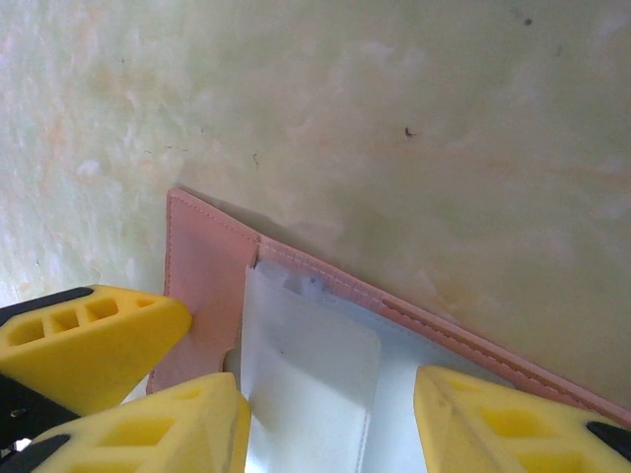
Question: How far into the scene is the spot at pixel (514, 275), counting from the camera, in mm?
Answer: ~81 mm

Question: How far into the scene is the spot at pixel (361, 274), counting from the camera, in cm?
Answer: ~10.5 cm

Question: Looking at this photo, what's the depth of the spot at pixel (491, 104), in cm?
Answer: ~7.7 cm

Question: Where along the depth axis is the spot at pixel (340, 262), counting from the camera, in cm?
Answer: ~10.9 cm

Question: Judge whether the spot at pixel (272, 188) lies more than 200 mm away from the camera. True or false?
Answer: false

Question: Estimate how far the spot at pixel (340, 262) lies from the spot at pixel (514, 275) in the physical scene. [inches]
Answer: ~1.8 in

